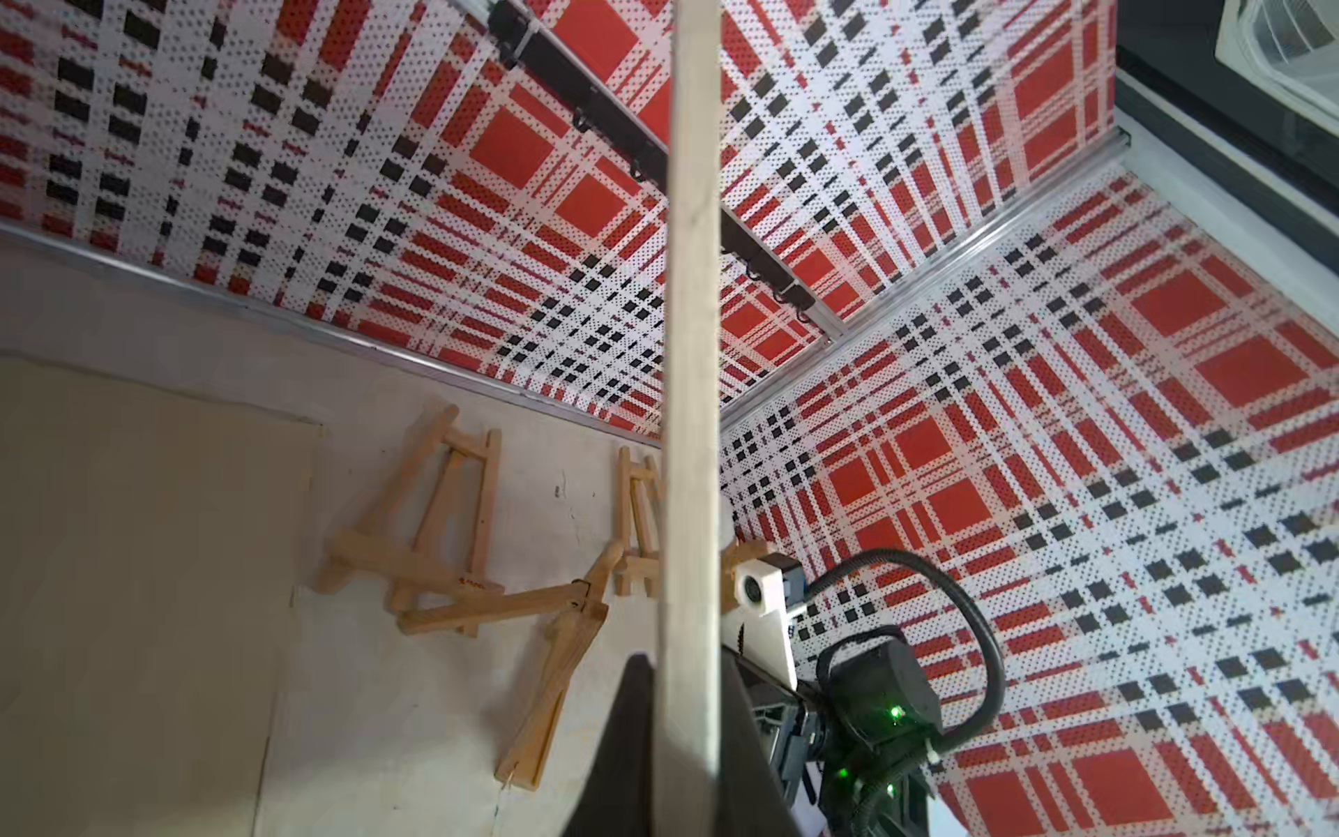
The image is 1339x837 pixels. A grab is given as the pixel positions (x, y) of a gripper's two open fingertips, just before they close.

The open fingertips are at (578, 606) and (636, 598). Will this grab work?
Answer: No

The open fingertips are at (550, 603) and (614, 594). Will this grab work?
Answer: Yes

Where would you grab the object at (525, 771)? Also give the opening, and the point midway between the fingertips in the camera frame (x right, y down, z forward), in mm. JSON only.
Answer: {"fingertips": [[555, 640], [603, 635]], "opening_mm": 58, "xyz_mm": [-89, 195, 437]}

